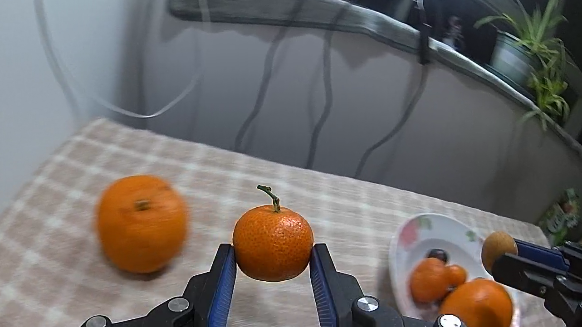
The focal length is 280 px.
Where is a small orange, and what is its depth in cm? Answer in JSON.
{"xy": [272, 244], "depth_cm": 10.7}
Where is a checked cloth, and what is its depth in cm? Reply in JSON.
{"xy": [52, 287], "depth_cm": 14.7}
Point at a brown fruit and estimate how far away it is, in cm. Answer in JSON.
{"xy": [498, 245], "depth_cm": 12.3}
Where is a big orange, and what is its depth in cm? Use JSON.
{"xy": [140, 223], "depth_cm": 16.2}
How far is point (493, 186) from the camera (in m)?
0.539
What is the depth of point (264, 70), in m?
0.432
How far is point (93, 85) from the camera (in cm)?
30.6
